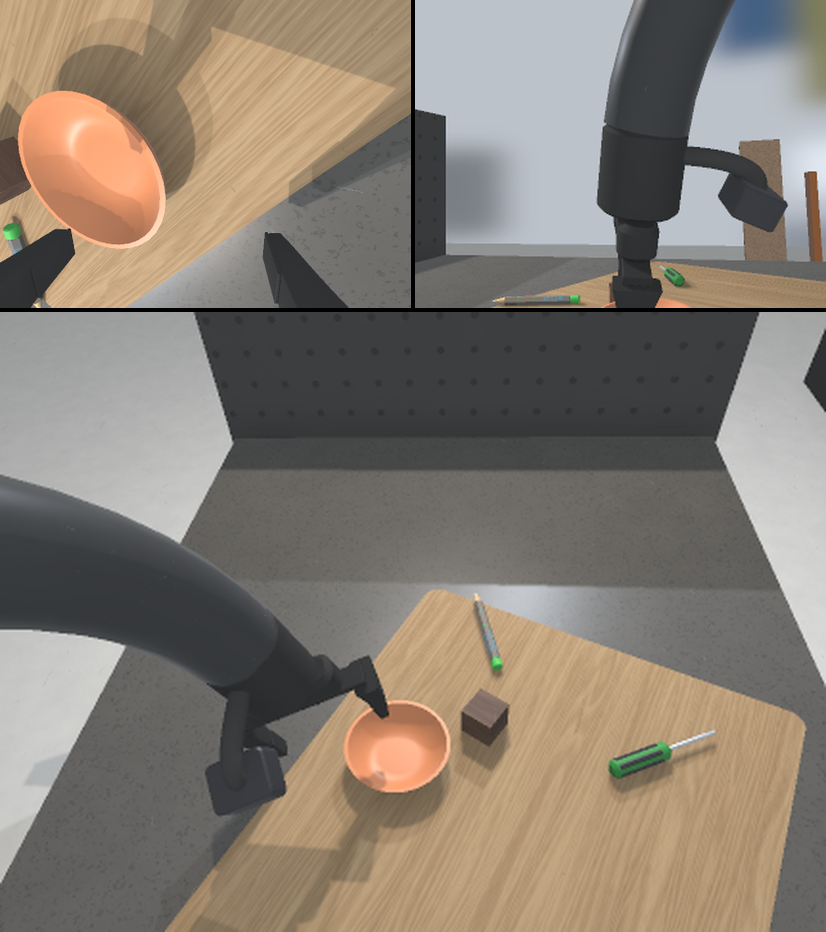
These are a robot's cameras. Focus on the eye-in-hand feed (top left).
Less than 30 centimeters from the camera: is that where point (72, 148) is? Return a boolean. true
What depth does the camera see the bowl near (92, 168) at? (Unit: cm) 15.9 centimeters
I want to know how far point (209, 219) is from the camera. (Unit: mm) 149 millimeters
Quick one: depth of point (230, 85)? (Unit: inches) 4.6 inches
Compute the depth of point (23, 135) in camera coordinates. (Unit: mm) 140 millimeters
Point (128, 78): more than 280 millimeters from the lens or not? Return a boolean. false
